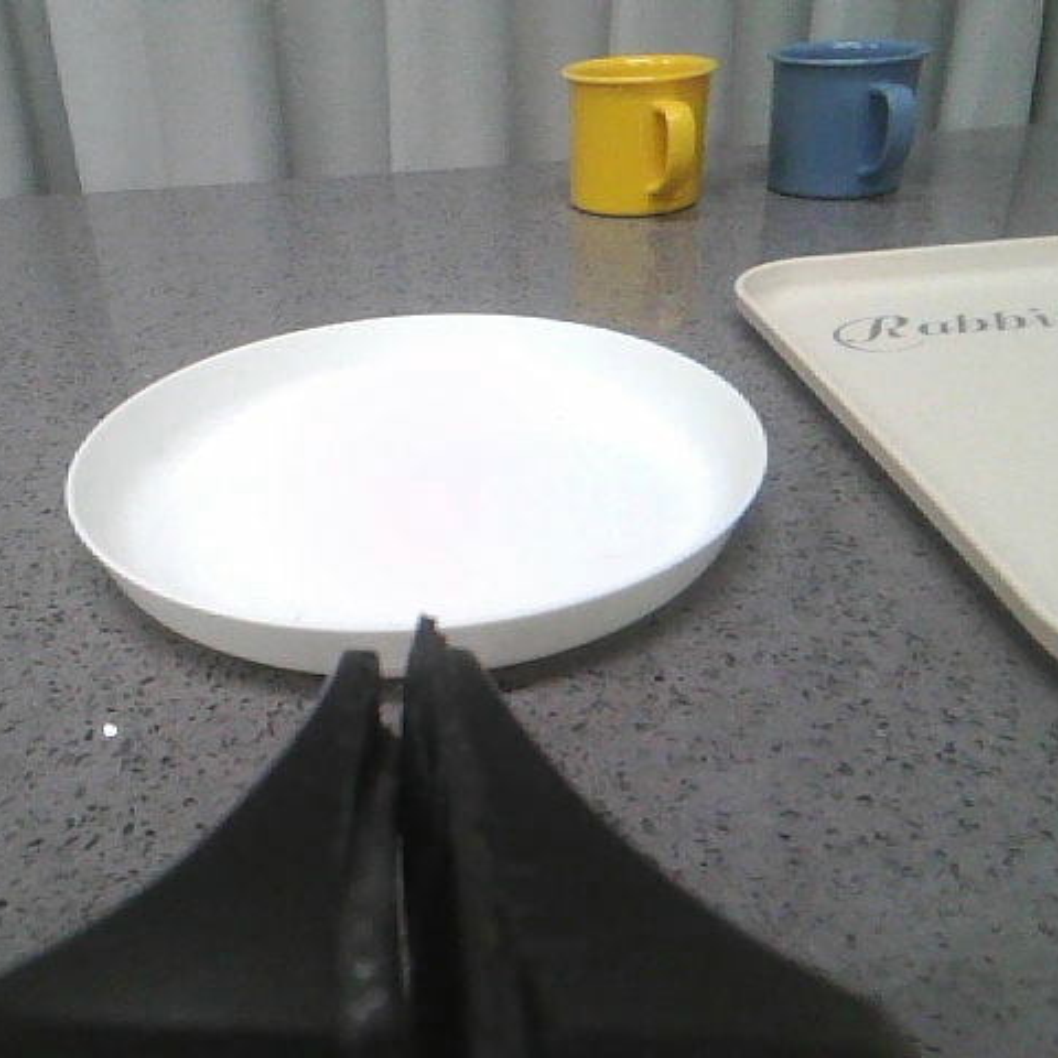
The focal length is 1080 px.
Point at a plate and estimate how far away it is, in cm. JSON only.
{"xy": [514, 479], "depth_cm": 30.7}
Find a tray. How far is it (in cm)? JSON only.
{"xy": [962, 358], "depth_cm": 35.7}
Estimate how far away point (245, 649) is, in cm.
23.3
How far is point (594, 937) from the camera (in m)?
0.066
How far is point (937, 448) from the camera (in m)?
0.303
